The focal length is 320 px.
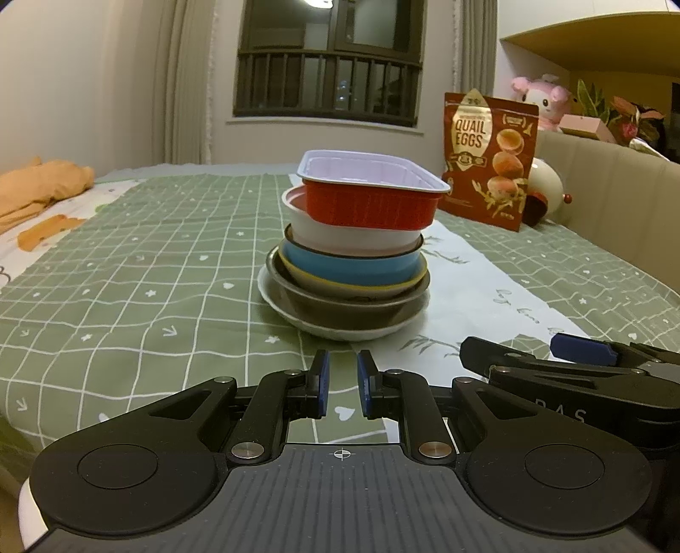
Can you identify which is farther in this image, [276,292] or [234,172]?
[234,172]

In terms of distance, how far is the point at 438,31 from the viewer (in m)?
1.817

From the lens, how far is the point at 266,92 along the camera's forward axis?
205.7 cm

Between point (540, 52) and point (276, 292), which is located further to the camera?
point (540, 52)

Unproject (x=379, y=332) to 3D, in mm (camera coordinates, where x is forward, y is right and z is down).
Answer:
(280, 34, 45)

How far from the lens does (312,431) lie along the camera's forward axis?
202 mm

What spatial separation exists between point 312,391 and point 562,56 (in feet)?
6.587

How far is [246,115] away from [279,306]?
90.49 inches

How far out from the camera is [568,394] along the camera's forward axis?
81 mm

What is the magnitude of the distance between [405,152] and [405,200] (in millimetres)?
2296

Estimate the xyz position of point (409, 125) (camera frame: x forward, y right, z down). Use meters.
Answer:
(2.220, 0.536, -1.207)

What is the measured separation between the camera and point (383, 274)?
0.882 feet

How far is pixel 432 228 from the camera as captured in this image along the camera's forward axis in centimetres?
64.0

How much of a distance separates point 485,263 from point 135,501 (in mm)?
552

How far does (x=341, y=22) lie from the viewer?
6.023 ft

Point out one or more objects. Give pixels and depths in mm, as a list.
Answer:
- green checked tablecloth (128, 263): 391 mm
- red quail-egg bag (489, 157): 727 mm
- white plate (340, 334): 269 mm
- blue bowl (352, 268): 261 mm
- white bowl (340, 234): 248 mm
- red rectangular tray (370, 204): 216 mm

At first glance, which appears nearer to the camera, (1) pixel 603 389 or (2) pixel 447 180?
(1) pixel 603 389

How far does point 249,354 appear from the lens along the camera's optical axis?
264mm
